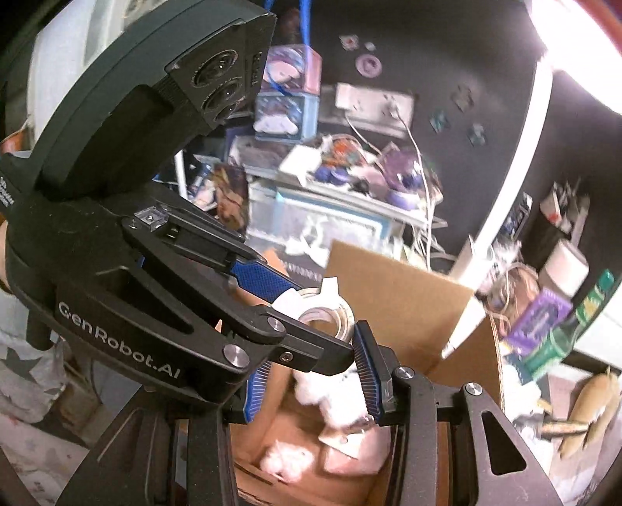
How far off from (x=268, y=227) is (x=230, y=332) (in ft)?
1.037

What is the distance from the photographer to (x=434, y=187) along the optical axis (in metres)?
0.345

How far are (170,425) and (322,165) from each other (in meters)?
0.380

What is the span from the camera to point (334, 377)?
0.211 metres

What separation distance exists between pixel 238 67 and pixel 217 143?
0.603m

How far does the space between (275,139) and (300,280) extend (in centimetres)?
23.9

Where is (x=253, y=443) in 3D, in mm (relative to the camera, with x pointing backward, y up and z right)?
(-171, -162, -52)

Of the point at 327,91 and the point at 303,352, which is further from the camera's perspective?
the point at 327,91

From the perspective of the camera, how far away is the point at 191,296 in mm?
64

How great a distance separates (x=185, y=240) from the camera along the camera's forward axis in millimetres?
109

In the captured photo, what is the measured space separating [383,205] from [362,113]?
9.99 inches

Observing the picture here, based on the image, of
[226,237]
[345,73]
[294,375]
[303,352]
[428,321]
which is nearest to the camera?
[303,352]

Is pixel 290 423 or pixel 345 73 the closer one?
pixel 290 423

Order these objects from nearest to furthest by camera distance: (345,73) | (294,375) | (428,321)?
(428,321) → (294,375) → (345,73)

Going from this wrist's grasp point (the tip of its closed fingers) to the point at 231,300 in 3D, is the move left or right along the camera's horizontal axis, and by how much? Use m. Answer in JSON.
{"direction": "left", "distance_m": 0.026}

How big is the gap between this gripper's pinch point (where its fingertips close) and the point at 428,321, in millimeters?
117

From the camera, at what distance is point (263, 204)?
16.53 inches

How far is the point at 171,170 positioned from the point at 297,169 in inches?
9.91

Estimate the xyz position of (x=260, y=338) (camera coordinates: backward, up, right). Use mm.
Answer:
(-68, -22, -15)

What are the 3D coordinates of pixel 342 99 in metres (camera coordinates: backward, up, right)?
(-0.396, 0.334, 0.065)

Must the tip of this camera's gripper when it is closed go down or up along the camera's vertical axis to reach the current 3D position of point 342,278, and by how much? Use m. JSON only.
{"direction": "up", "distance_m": 0.026}

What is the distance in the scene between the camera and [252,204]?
431mm

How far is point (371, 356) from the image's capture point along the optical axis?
0.088m

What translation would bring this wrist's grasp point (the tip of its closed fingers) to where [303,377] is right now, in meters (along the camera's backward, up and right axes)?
(-0.077, -0.068, -0.008)

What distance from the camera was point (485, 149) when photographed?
328 millimetres

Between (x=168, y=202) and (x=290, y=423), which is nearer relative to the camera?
(x=168, y=202)

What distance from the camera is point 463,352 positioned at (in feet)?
0.479
